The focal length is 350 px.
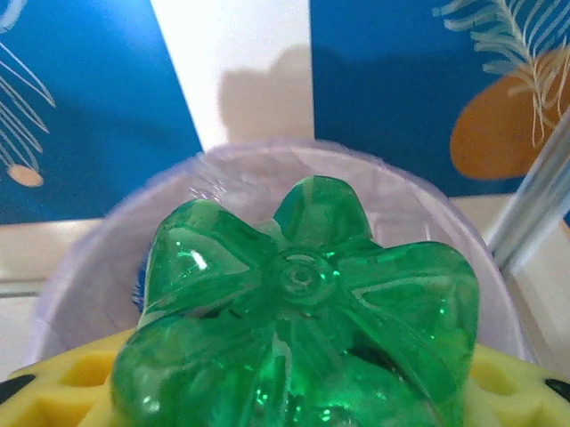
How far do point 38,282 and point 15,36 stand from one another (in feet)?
1.457

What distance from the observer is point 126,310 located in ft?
0.874

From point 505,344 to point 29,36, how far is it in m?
0.407

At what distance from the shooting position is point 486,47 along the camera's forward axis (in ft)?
0.981

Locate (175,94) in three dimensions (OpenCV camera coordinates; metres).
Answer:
(-0.103, -0.115, 0.336)

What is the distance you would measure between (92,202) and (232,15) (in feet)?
1.015

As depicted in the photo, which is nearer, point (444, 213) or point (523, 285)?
point (444, 213)

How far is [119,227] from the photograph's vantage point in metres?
0.247

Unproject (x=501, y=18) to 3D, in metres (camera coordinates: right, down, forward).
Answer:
(0.177, -0.158, 0.281)

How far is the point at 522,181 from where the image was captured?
0.425 metres

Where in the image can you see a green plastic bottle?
(298, 338)

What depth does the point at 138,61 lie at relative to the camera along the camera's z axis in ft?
1.016

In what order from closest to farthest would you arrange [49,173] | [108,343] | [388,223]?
[108,343], [388,223], [49,173]

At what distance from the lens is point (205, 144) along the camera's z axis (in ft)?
1.257

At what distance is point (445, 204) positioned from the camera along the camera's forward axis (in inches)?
8.84

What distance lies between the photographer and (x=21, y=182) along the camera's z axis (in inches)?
16.82

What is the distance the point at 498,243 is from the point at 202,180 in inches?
17.24

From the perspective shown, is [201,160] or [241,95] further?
[241,95]
